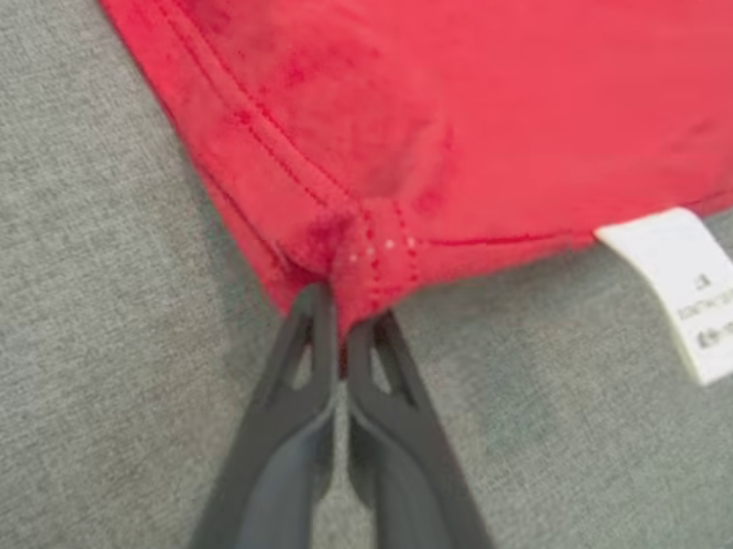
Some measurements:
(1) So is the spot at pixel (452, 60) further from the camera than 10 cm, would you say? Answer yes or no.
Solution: Yes.
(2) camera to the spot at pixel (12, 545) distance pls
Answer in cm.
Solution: Approx. 12.0 cm.
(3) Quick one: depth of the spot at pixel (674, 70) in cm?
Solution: Approx. 22.2 cm.
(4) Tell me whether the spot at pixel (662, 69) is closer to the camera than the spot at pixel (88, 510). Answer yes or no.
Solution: No.
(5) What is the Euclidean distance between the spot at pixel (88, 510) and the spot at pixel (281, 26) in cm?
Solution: Approx. 11.8 cm.
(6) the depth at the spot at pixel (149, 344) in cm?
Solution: Approx. 13.9 cm.
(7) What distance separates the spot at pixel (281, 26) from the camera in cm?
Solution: Approx. 16.0 cm.
